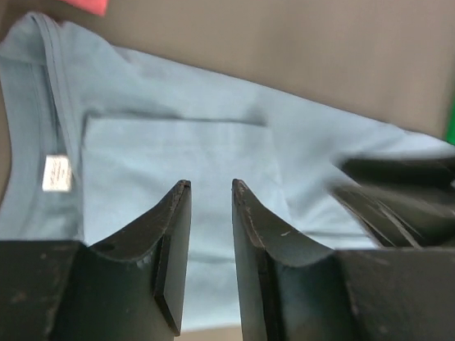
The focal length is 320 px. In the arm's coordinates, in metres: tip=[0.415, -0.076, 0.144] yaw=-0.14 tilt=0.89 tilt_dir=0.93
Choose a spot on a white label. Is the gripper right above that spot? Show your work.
White label: pixel (57, 174)
Spot straight below the gripper: (134, 155)
Gap right in the picture ≈ -0.056 m
Gap up in the picture ≈ -0.009 m
Picture right, in the arm's axes = (cos(yaw), sin(yaw)) = (cos(-0.14), sin(-0.14)) = (0.990, -0.140)
Picture up, in the arm's axes = (-sin(yaw), cos(yaw)) = (0.140, 0.990)
Move = gap right × picture right + gap up × picture up = -0.056 × (0.990, -0.140) + (-0.009) × (0.140, 0.990) = (-0.057, -0.001) m
Target = tip + move = (0.415, -0.076) + (-0.057, -0.001) = (0.358, -0.077) m
Distance to move = √((-0.057)² + (-0.001)²) = 0.057 m
Lined up (within 0.02 m)? 0.057 ≥ 0.02, so no
